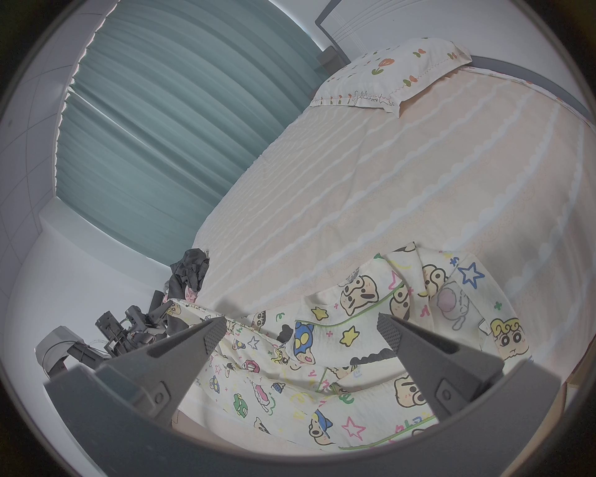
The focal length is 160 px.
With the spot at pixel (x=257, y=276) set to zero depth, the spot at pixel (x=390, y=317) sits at -283 mm.
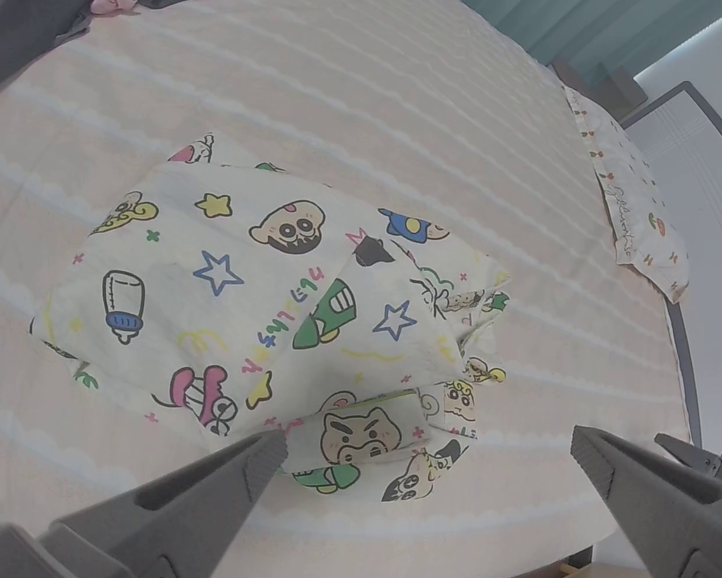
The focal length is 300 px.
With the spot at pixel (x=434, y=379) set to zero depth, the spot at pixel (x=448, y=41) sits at 330 mm.
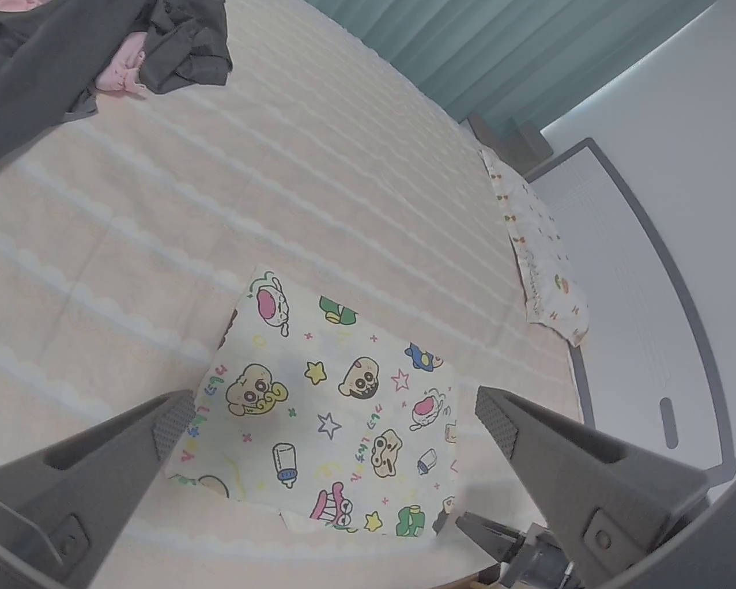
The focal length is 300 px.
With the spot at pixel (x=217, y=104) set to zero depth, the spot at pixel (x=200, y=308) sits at -90 mm.
